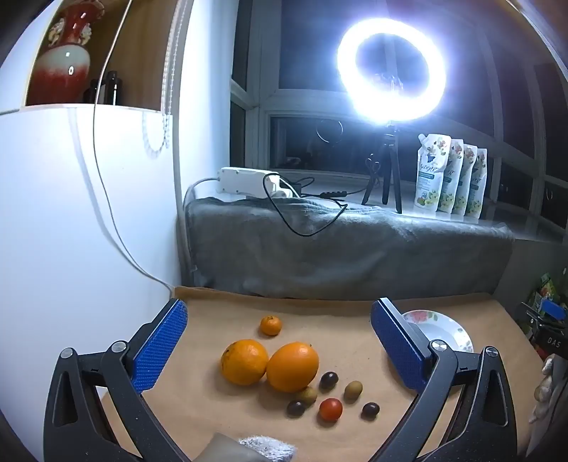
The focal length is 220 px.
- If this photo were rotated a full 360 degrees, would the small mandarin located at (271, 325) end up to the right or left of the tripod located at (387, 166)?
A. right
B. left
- B. left
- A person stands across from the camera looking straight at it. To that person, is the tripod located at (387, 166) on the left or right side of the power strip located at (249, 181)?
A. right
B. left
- B. left
